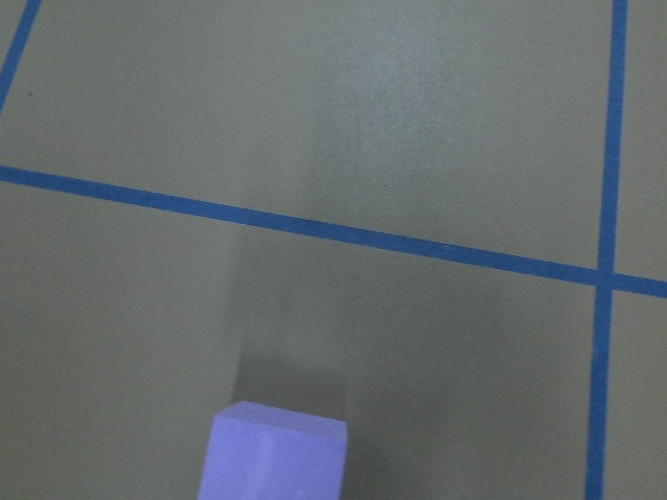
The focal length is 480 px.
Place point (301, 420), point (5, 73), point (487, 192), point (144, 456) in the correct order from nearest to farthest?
point (301, 420) → point (144, 456) → point (487, 192) → point (5, 73)

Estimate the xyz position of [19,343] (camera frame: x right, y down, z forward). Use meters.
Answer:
(-0.187, 0.056, 0.284)

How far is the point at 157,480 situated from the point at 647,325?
0.295 meters

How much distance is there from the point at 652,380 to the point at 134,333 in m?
0.302

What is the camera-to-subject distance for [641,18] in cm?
32.4

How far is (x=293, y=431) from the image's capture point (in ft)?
0.707

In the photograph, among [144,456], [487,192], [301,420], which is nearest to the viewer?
[301,420]

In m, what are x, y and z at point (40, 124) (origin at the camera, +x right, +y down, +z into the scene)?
(-0.192, -0.081, 0.313)

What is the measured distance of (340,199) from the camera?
0.984ft

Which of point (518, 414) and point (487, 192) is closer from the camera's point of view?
point (518, 414)

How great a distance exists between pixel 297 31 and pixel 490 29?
0.427 ft

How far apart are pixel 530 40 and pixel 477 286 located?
0.566 feet

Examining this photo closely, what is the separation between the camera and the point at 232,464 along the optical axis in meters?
0.212

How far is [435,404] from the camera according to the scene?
0.898 feet

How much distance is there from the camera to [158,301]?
288mm

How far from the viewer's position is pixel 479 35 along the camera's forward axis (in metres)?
0.323

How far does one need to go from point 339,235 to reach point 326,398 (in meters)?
0.096

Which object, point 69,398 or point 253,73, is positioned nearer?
point 69,398

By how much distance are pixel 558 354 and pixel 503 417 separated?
0.159 feet

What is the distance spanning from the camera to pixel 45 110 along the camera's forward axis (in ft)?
1.035

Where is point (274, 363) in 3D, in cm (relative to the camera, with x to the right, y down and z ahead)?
(-3.4, 6.7, 28.0)

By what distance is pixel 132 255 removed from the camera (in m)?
0.294

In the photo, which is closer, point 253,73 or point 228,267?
point 228,267
